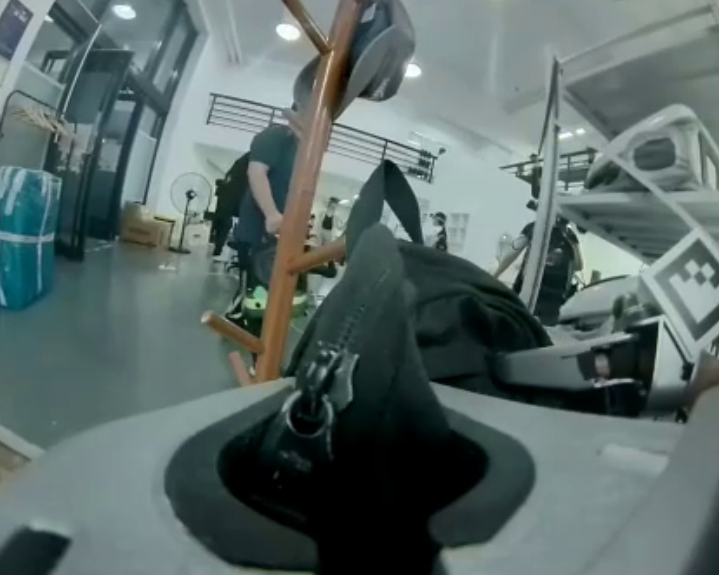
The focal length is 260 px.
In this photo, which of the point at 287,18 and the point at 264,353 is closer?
the point at 264,353

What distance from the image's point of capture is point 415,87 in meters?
5.157

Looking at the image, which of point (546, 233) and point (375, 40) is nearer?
point (375, 40)

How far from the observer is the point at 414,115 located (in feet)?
18.649

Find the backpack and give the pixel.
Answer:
(398, 317)

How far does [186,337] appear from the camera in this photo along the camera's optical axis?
1.630 m

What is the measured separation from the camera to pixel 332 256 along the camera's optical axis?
0.259m

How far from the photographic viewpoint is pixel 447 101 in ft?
17.847

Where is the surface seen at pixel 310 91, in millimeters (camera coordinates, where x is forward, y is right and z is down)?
(286, -64, -260)

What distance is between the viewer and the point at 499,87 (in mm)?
4585

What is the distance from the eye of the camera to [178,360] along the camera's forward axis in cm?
137.2

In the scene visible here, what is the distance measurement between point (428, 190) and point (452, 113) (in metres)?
2.585

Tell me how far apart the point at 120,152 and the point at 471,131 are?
26.000 feet

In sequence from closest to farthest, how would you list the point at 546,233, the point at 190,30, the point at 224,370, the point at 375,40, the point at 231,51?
the point at 375,40 → the point at 546,233 → the point at 224,370 → the point at 190,30 → the point at 231,51

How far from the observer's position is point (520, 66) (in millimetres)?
3814

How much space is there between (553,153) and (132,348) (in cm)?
221.2

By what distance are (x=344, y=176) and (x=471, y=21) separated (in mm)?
4166

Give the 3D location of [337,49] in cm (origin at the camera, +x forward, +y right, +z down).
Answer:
(25.1, -2.4, -30.0)
